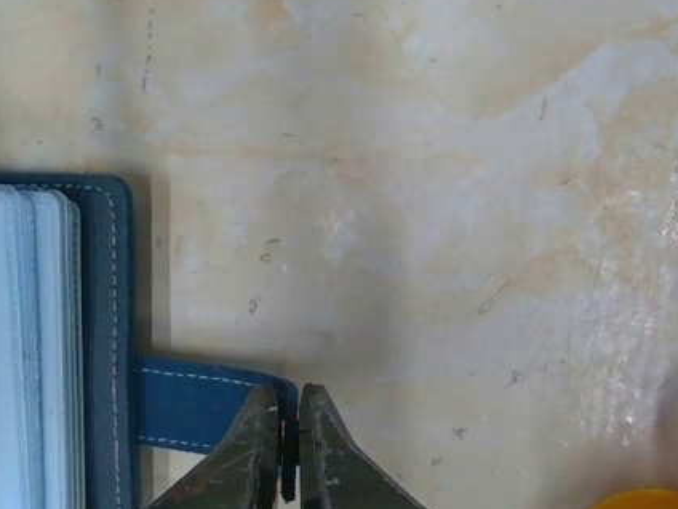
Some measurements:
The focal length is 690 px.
Of the two, pixel <341, 464> and the card holder at <106, 300>, which one is farther back?

The card holder at <106, 300> is further.

Estimate the camera's range to the worktop at <514, 156>. I need it in mm.

It's roughly 149mm from the lens.

What's the distance between pixel <413, 391> and the card holder at <106, 300> in mm?

Just about 72mm.

Please compute the straight-line distance between the worktop at <514, 156> and pixel <341, 464>. I need it in mm.

~81mm

